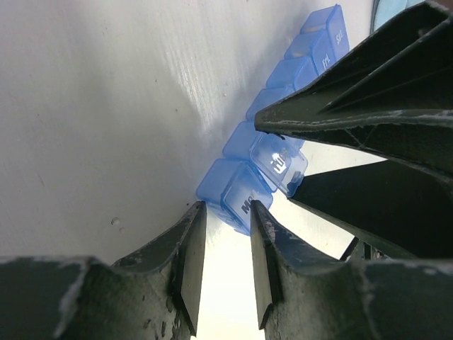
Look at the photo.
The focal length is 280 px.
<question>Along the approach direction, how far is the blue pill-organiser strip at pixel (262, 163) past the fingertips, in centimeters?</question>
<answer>1.5 cm.</answer>
